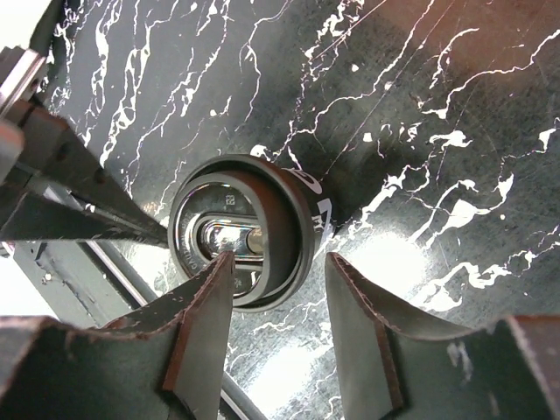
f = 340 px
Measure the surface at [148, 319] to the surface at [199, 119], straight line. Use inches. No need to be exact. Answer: 10 in
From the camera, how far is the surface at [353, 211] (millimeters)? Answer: 254 mm
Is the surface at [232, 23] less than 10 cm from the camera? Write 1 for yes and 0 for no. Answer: 0
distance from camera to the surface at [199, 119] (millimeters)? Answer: 305 mm
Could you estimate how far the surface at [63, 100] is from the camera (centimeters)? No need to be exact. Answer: 39 cm
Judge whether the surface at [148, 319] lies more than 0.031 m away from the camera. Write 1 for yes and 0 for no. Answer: 1
